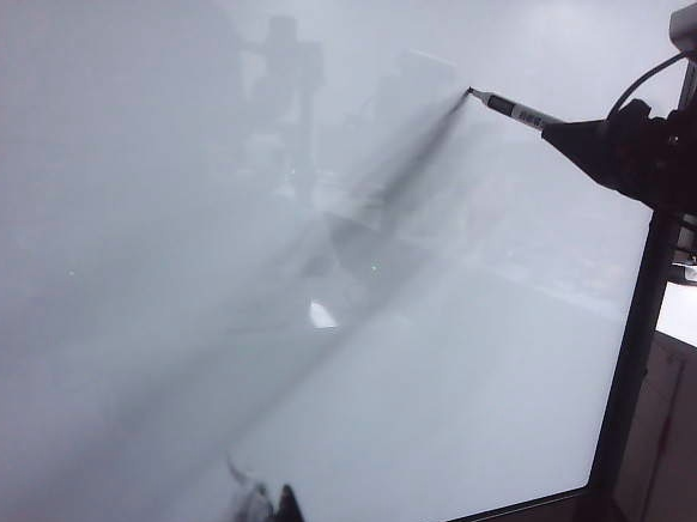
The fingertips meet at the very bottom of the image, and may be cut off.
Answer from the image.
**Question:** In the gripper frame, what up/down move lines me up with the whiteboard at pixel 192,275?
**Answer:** 13 cm down

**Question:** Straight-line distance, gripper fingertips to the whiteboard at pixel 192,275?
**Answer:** 38 cm

